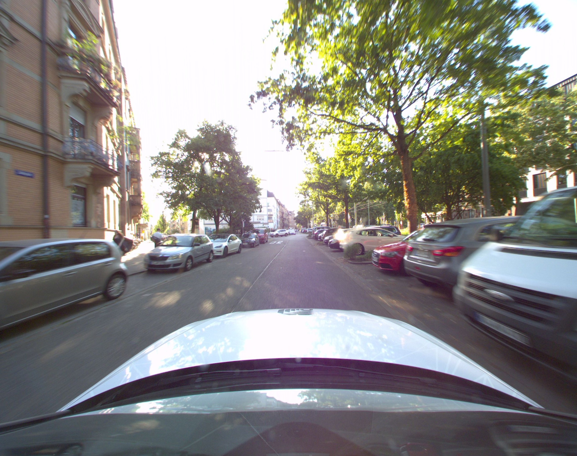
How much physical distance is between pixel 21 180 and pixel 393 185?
765 inches

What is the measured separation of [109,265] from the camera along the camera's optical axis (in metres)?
5.07

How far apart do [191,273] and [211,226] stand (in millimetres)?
60472

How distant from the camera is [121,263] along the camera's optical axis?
5359 mm

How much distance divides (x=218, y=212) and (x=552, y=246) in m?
33.0

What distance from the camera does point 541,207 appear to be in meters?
2.74

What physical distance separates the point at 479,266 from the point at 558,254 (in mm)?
643

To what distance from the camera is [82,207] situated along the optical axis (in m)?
10.7

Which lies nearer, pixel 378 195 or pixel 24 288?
pixel 24 288

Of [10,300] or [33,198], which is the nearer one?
[10,300]

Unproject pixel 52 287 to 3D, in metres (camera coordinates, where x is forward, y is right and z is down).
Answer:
(3.83, -4.27, 1.07)

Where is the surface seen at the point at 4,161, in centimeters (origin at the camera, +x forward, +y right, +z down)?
(727, -969, -218)

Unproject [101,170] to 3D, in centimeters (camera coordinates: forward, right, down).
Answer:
(1040, -920, -265)

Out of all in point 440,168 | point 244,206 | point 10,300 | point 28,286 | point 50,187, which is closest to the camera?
point 10,300

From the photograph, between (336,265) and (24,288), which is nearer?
(24,288)

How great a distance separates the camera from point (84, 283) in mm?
4465

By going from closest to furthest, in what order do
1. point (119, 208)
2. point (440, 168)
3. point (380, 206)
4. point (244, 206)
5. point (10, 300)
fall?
point (10, 300) → point (440, 168) → point (119, 208) → point (244, 206) → point (380, 206)

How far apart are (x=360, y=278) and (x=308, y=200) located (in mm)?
31358

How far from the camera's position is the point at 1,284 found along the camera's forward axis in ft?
10.6

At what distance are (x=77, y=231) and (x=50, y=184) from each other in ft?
7.49

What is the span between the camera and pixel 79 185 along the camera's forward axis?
10.4 m

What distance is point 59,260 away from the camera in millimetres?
4524

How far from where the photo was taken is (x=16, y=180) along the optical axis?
24.9 ft
